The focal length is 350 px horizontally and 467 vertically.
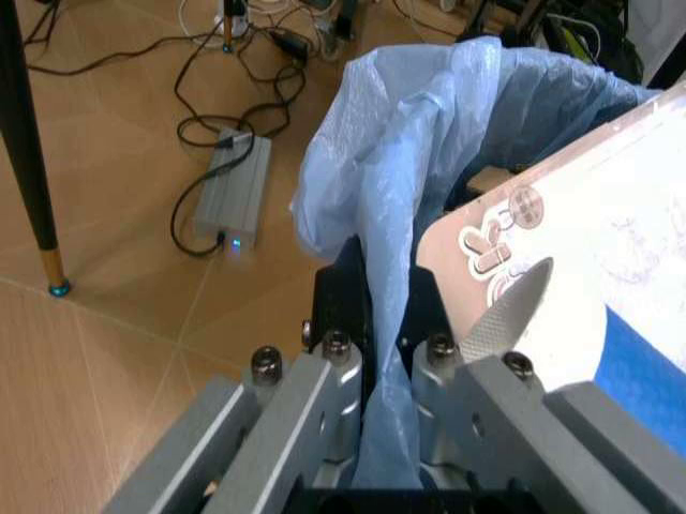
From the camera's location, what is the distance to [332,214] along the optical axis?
141 mm

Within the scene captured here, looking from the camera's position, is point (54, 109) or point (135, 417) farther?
point (54, 109)

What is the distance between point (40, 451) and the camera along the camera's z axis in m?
0.54

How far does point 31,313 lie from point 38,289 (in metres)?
0.04

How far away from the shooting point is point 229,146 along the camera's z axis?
0.86m

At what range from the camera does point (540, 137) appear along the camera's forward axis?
0.529 ft

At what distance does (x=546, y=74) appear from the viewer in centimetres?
14.5

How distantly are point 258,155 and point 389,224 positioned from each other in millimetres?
826

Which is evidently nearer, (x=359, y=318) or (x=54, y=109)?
(x=359, y=318)

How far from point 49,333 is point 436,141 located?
75.0cm

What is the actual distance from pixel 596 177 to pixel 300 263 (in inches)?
27.86

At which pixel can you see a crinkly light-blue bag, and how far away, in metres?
[397, 161], 0.114 metres

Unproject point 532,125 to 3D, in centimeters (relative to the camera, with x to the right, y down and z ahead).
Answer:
(8.8, -4.6, 15.8)

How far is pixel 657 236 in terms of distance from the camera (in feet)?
0.42

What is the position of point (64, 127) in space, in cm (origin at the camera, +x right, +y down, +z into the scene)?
(-66.7, -23.6, 82.5)

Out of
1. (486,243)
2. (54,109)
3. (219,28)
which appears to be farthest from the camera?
(219,28)

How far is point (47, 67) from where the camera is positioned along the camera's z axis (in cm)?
89.9

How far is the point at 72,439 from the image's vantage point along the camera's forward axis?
552mm
